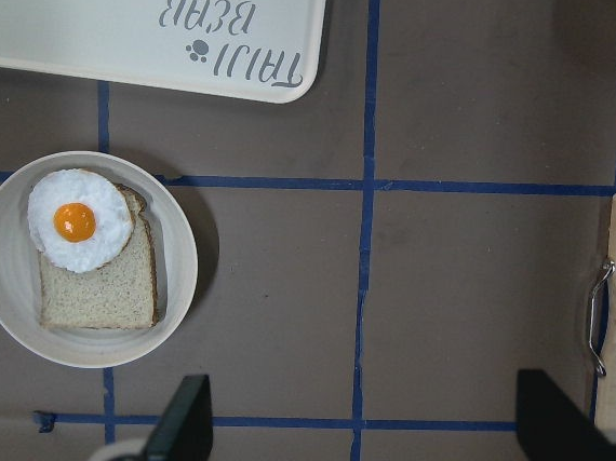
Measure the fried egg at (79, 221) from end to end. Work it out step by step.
Actual span: about 9.2 cm
Edge pixels: (39, 181), (114, 256)
Apparent span = sqrt((114 - 39)^2 + (256 - 181)^2) = 106 px
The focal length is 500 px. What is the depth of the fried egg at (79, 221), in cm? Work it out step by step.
Depth = focal length * actual span / apparent span = 500 * 9.2 / 106 = 43.4 cm
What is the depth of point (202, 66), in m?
0.450
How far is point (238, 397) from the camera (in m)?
0.492
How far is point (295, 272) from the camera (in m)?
0.477
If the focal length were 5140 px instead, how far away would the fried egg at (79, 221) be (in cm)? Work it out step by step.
Depth = focal length * actual span / apparent span = 5140 * 9.2 / 106 = 446.1 cm
